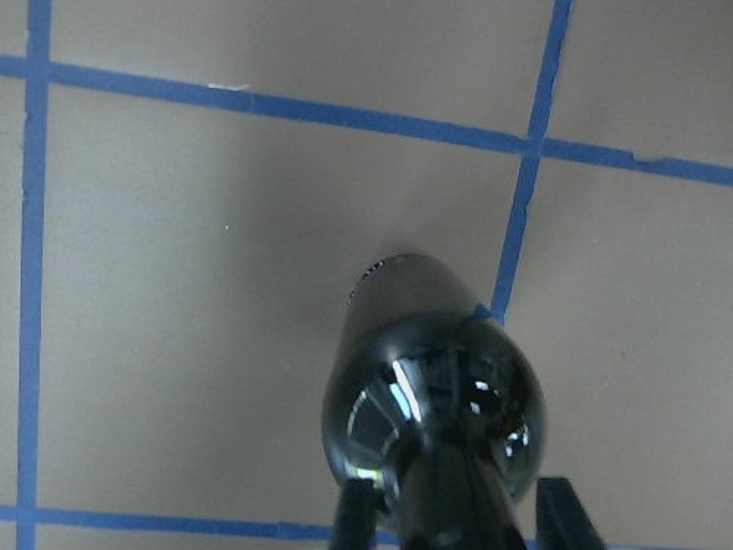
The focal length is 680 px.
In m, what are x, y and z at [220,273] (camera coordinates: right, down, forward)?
(-0.075, -0.001, 0.356)

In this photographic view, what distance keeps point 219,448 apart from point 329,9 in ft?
0.785

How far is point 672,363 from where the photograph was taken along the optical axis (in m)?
0.386

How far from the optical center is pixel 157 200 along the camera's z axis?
0.343 m

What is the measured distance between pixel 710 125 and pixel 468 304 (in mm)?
208

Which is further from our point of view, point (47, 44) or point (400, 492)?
point (47, 44)

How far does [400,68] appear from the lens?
33.2 centimetres

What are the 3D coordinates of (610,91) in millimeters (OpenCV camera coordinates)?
(125, -94, 341)

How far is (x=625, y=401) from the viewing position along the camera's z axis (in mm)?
392

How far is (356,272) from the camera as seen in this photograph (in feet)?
1.180

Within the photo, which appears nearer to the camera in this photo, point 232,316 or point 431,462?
point 431,462

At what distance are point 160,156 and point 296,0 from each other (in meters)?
0.100

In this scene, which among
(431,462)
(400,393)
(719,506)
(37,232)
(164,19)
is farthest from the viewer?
(719,506)

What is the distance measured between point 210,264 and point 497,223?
15.1 cm

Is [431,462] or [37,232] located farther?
[37,232]

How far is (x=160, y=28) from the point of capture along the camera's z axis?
1.054 feet

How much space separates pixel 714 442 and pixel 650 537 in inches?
2.91

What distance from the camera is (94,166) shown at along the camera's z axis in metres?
0.337

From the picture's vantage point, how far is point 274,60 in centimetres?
32.8

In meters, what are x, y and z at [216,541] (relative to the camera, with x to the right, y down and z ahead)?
(-0.087, 0.155, 0.400)

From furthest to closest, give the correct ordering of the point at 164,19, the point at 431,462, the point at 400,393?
the point at 164,19 > the point at 400,393 > the point at 431,462

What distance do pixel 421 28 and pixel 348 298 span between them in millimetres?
142

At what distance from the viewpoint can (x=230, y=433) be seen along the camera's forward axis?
0.381 metres
